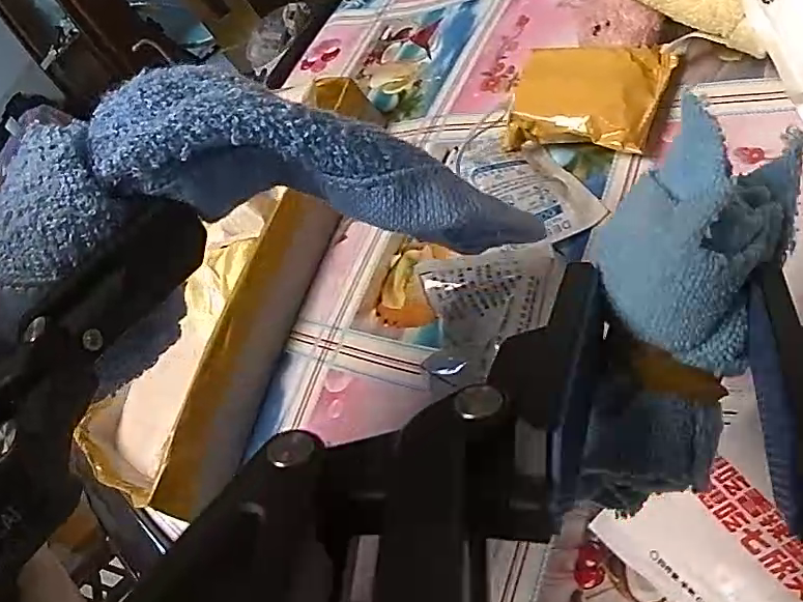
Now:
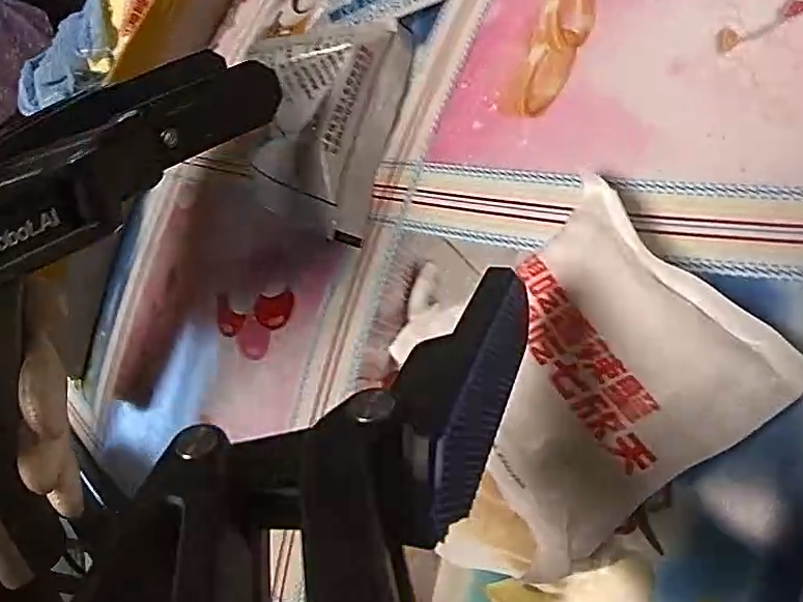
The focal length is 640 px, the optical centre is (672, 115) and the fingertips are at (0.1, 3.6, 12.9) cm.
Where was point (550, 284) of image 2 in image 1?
[732, 474]
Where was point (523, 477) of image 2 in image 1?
out of view
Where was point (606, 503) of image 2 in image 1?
out of view
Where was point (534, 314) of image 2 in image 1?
[721, 495]
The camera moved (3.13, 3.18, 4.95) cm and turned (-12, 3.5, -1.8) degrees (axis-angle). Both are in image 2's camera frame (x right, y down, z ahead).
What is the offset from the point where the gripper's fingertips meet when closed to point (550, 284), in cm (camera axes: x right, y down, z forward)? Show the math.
In image 1: (732, 474)
Lens distortion: too large to triangulate
Depth ≈ 13.7 cm
Right of the camera = (x - centre x) · depth / focal length = (550 - 672) · 13.7 / 640 = -2.6 cm
Down from the camera = (y - centre y) · depth / focal length = (284 - 115) · 13.7 / 640 = 3.6 cm
From the fingertips = (right, down, depth) - fingertips = (-2.6, 3.6, 13.7) - (0.1, 3.6, 12.9) = (-2.7, 0.0, 0.8) cm
Would the fingertips close on that exact spot? maybe
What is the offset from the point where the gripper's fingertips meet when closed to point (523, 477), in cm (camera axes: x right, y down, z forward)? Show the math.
In image 1: out of view, so can't triangulate
Depth ≈ 11.7 cm
Right of the camera ≈ -3.1 cm
Down from the camera ≈ 7.6 cm
From the fingertips = (right, down, depth) - fingertips = (-3.1, 7.6, 11.7) - (0.1, 3.6, 12.9) = (-3.2, 4.0, -1.2) cm
Would the fingertips close on that exact spot? no
